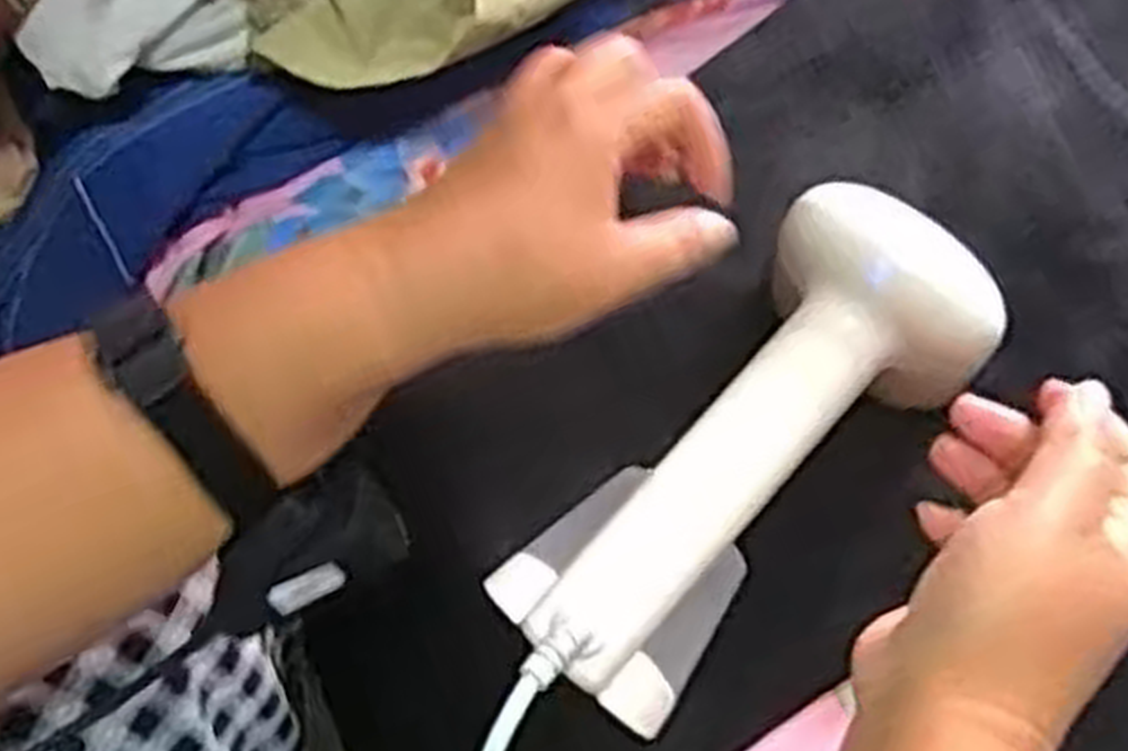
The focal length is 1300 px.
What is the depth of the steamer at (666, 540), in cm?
49.2
